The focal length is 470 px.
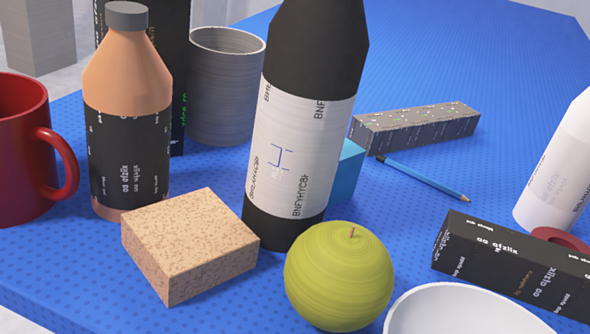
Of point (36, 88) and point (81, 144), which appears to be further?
point (81, 144)

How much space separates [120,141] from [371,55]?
2.172 feet

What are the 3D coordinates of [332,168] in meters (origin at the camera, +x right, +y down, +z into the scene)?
(0.031, 0.001, 0.383)

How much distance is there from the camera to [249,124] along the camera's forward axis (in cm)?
55.0

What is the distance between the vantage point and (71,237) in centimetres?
38.5

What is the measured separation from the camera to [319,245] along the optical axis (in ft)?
1.062

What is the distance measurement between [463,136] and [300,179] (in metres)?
0.393

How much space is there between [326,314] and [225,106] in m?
0.278

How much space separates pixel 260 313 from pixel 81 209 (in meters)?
0.190

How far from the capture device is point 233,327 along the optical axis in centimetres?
34.0

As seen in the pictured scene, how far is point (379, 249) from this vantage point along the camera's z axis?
0.331 m

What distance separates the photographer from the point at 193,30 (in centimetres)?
52.3

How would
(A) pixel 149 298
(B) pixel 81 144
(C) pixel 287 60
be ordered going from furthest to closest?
(B) pixel 81 144 → (A) pixel 149 298 → (C) pixel 287 60

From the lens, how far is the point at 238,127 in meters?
0.537

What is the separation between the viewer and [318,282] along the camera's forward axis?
1.025ft

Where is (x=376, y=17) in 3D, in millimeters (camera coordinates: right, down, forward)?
(209, -384, 1193)

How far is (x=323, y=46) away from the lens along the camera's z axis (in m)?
0.312

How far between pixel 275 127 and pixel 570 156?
0.996 ft

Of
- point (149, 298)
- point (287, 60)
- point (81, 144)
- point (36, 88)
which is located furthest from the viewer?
point (81, 144)

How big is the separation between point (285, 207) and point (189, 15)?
0.200 meters

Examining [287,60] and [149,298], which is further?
[149,298]

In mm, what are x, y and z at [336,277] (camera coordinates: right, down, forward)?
(28, 73, 310)

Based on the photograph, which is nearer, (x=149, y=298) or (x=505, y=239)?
(x=149, y=298)
